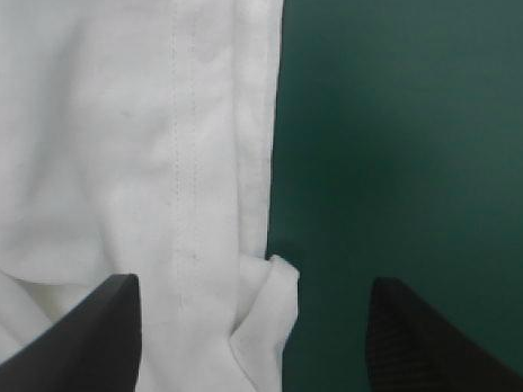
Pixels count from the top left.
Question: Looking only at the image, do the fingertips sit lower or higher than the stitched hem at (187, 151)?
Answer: lower

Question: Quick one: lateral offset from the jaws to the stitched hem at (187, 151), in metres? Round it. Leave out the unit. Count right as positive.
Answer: -0.02

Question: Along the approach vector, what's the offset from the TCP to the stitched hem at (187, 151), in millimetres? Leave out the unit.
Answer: 78

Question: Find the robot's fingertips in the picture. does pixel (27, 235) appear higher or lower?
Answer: higher

